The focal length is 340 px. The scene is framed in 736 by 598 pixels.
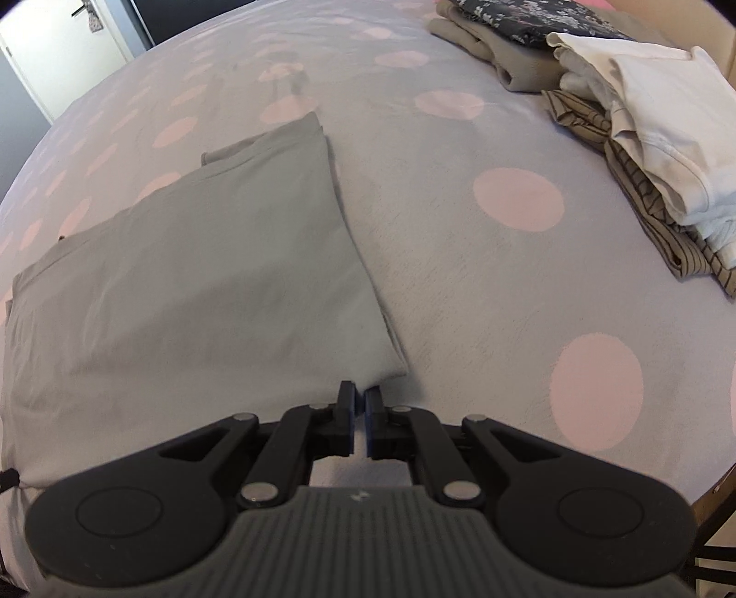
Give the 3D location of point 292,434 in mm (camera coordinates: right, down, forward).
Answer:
(-17, 31, 81)

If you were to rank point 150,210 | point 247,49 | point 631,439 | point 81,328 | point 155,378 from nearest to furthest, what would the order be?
point 631,439 → point 155,378 → point 81,328 → point 150,210 → point 247,49

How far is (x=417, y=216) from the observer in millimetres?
241

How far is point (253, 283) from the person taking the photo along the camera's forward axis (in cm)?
23.1

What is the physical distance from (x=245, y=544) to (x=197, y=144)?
1.426 ft

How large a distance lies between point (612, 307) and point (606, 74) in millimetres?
201

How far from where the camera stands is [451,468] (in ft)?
0.212

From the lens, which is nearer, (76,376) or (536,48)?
(76,376)

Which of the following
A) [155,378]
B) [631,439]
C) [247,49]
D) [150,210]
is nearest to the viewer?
[631,439]

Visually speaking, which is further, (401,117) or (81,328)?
(401,117)

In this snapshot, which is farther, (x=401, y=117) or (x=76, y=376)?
(x=401, y=117)

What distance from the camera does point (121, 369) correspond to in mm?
218

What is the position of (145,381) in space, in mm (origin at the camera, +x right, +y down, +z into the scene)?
(-157, 50, 212)

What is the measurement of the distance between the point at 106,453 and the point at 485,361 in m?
0.272

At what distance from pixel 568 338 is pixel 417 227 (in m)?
0.126

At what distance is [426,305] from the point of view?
20.9 cm

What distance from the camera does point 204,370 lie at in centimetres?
20.9

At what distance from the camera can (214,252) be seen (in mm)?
254

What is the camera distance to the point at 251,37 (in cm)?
59.0

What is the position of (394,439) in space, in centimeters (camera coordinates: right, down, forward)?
(0.9, 3.6, 9.3)

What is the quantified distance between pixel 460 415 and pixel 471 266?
9.6 cm

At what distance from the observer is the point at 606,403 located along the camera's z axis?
16.0 centimetres

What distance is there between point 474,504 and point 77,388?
312 millimetres
